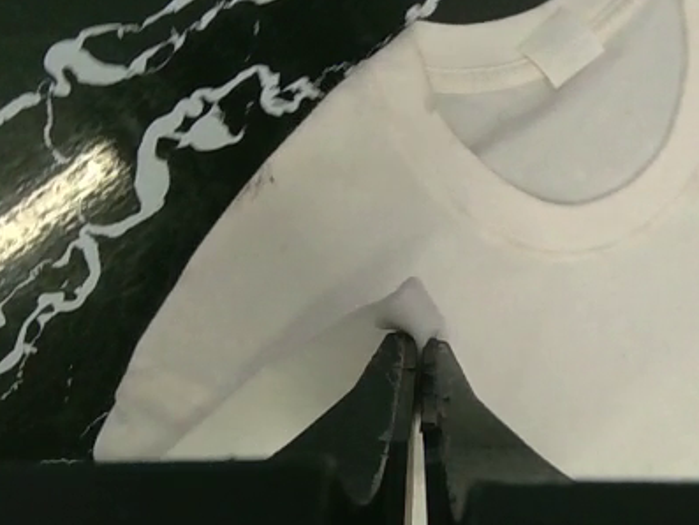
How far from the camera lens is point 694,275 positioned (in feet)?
0.97

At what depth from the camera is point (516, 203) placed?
274 millimetres

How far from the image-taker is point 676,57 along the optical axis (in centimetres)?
29.2

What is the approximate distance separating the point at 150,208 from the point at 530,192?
148 mm

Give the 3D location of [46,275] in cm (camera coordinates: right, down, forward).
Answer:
(-10.5, 0.5, 25.2)

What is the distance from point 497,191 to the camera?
0.892 ft

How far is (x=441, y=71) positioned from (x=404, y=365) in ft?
0.59

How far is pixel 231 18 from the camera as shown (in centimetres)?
26.3

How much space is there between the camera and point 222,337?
251 mm

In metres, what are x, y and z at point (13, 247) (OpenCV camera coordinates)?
(-0.114, -0.005, 0.249)

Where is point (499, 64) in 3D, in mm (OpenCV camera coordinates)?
(62, -81, 277)

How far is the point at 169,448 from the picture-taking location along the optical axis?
0.811ft

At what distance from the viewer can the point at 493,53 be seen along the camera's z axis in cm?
27.8

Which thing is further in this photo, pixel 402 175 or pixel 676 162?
pixel 676 162

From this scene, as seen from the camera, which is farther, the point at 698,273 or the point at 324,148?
the point at 698,273

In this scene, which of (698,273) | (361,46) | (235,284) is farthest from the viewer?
(698,273)

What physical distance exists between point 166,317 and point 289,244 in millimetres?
51

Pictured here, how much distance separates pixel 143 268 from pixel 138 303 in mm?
13

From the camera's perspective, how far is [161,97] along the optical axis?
258 millimetres

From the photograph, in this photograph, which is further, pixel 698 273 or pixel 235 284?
pixel 698 273

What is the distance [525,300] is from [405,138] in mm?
82

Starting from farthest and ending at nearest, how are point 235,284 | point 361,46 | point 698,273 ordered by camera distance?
point 698,273
point 361,46
point 235,284

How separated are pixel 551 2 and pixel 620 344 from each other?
0.15 metres
